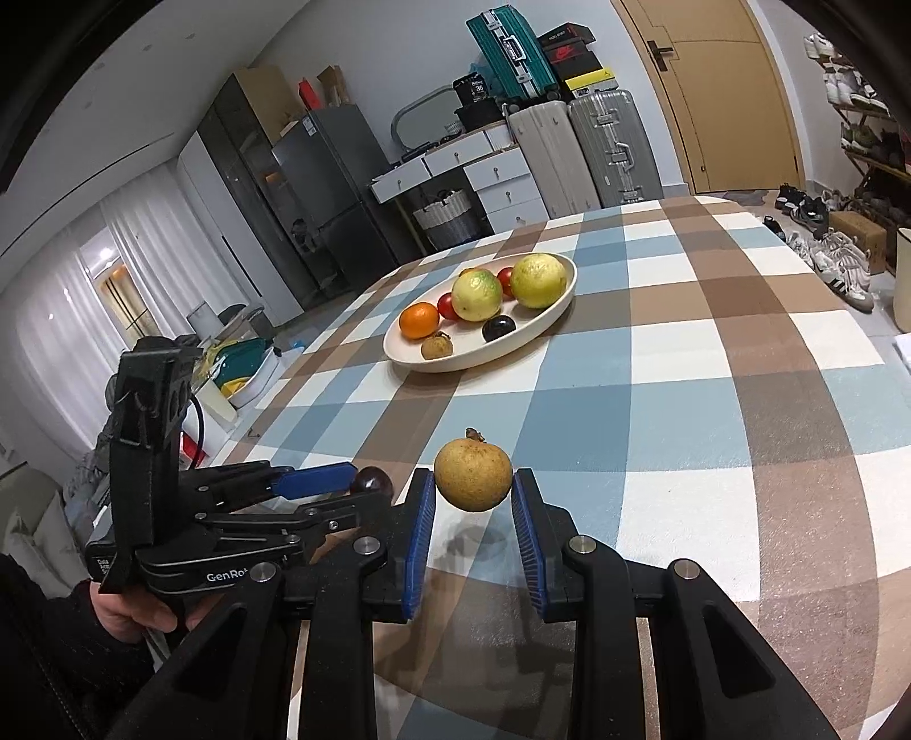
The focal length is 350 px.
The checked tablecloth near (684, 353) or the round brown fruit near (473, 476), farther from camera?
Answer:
The checked tablecloth
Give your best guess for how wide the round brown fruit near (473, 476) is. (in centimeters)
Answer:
About 2.9 centimeters
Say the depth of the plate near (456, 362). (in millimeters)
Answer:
About 259 millimeters
